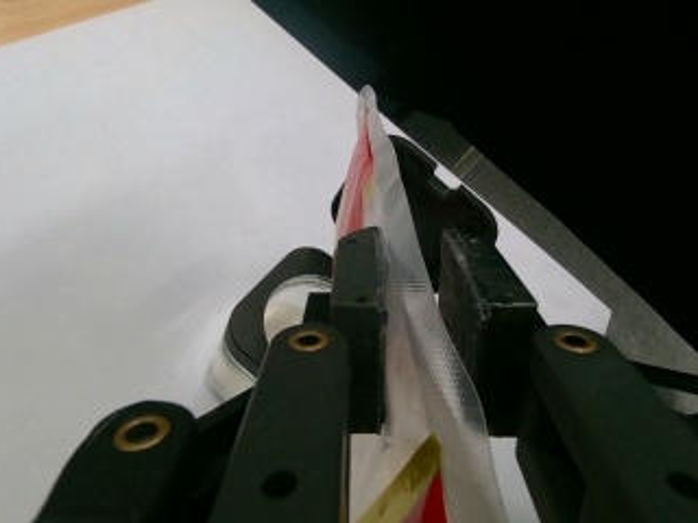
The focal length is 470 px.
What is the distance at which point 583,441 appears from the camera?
2.24 inches

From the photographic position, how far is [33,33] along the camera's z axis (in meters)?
0.363

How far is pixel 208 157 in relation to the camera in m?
0.357

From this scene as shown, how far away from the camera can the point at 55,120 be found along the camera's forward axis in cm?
32.5

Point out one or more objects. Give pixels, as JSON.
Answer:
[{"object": "round container", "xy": [267, 327]}, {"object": "red-and-white packet", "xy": [398, 234]}]

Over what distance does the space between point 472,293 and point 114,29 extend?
0.415m

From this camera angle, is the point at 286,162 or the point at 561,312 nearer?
the point at 286,162

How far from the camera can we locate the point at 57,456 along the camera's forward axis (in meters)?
0.237

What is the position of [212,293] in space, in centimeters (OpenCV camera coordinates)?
(-8.8, 2.0, 30.8)

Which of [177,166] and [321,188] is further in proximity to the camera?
[321,188]

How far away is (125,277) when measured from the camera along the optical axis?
29.2 cm

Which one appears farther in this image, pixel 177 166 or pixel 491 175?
pixel 491 175

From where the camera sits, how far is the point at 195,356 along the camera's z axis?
0.936 ft

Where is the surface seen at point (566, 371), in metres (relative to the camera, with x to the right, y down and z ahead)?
(0.031, 0.016, 0.066)

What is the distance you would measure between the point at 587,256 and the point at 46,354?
4.593 feet

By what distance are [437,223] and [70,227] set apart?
0.743 ft

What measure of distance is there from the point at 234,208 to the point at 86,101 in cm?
13.0

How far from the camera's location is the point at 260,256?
334 millimetres
